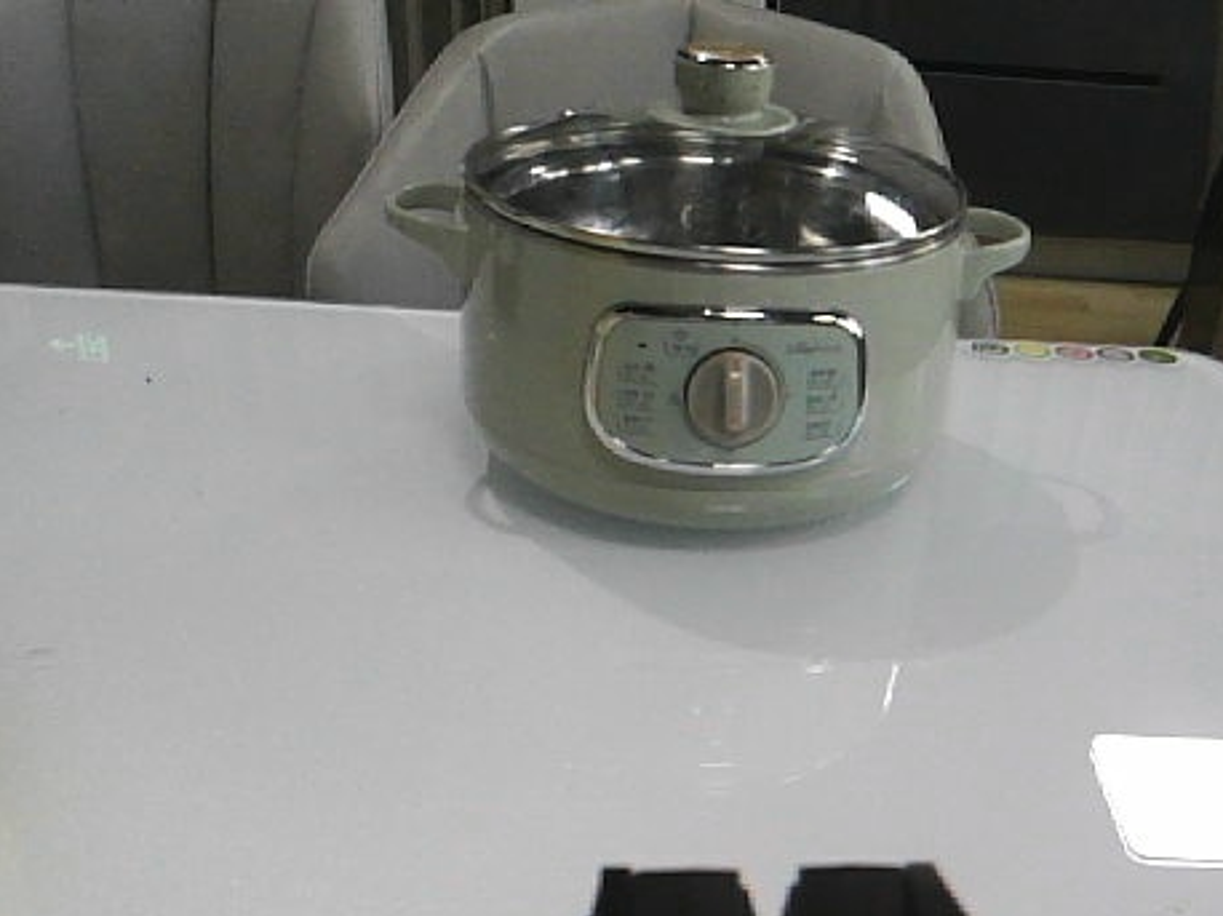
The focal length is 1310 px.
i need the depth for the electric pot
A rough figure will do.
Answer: 21 inches.
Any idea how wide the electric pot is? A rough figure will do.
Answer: 10 inches.
